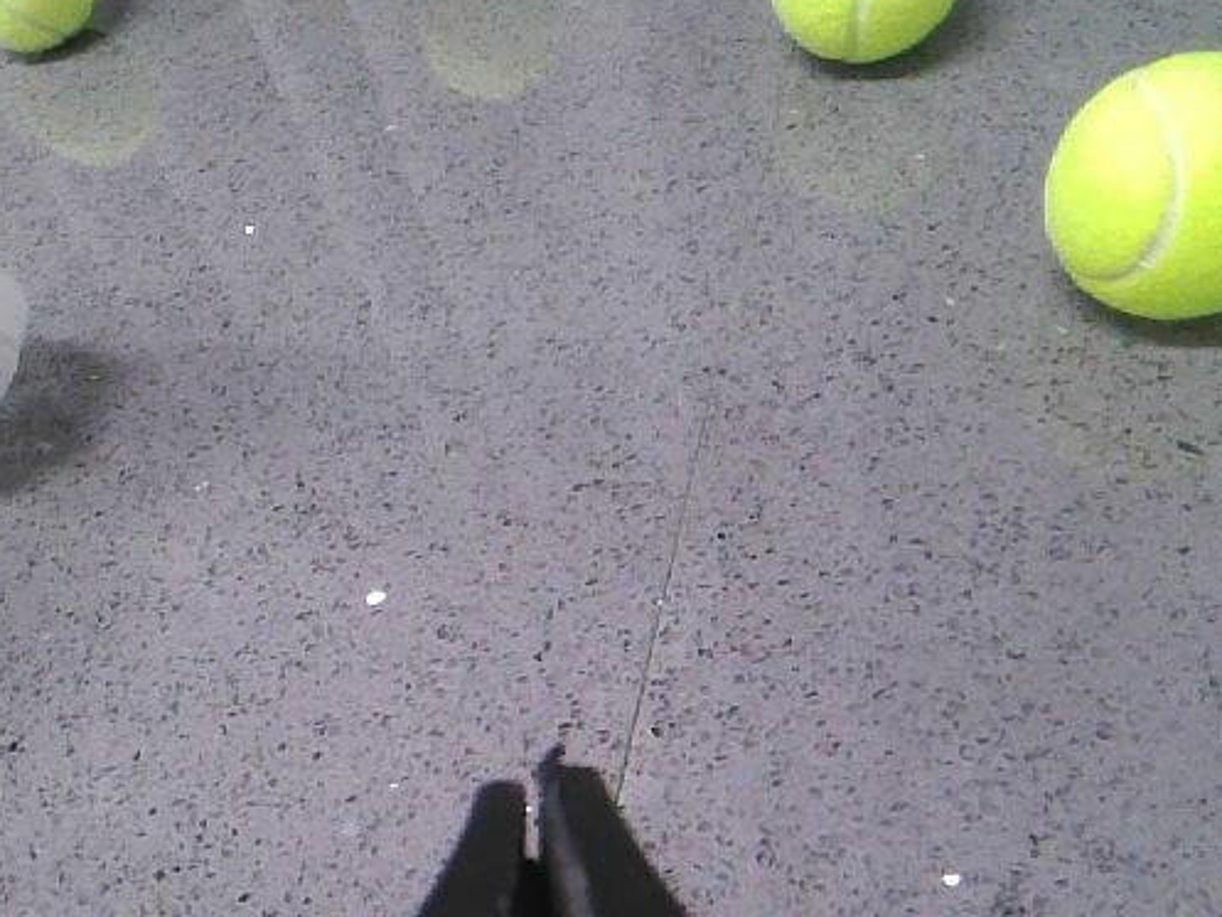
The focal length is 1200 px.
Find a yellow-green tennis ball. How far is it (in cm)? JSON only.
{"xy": [1178, 183], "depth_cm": 29.3}
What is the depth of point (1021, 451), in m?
0.31
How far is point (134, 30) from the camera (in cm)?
62.0
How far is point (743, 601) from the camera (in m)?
0.30
